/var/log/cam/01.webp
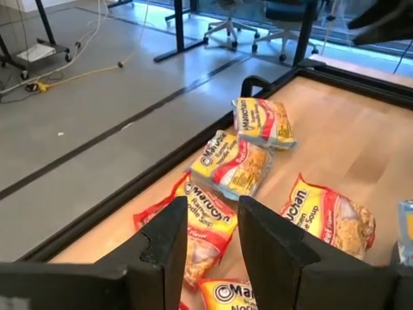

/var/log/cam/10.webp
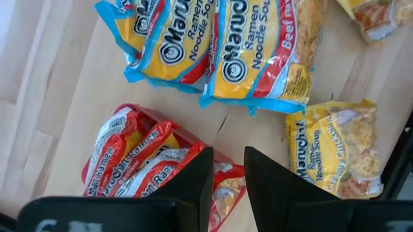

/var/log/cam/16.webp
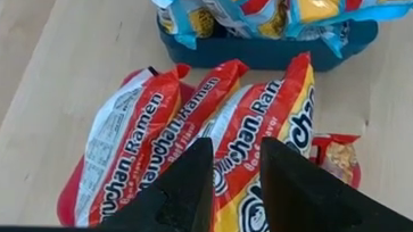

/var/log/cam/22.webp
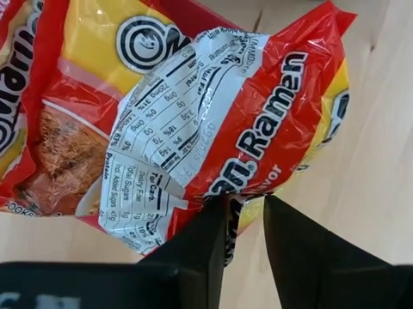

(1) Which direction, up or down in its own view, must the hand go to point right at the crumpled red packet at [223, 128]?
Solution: Up.
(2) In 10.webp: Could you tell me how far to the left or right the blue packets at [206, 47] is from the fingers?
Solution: Left by 0.012m.
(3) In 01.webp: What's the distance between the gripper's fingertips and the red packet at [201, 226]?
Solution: 0.270m.
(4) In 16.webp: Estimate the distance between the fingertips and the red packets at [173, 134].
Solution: 0.113m.
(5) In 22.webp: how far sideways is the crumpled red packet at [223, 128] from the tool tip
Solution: Left by 0.008m.
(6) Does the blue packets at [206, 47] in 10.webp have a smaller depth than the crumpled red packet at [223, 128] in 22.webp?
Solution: No.
